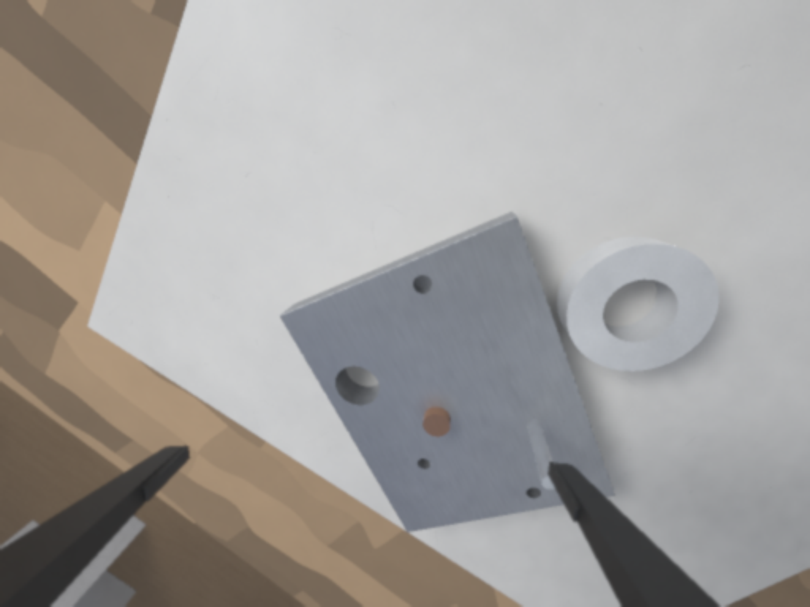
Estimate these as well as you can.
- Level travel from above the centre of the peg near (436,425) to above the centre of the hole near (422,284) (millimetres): 82 mm
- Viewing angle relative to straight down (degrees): 22°
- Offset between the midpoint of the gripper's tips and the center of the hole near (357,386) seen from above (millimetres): 53 mm
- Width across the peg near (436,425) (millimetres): 16 mm
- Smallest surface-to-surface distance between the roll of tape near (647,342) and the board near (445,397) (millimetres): 5 mm
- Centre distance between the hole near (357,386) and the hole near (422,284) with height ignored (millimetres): 74 mm
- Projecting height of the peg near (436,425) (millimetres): 7 mm
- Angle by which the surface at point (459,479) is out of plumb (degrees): 90°
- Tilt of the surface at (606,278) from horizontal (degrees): 0°
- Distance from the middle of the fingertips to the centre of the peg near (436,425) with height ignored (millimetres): 60 mm
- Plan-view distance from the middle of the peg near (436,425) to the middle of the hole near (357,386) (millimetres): 50 mm
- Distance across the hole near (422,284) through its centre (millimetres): 10 mm
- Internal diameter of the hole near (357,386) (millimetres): 27 mm
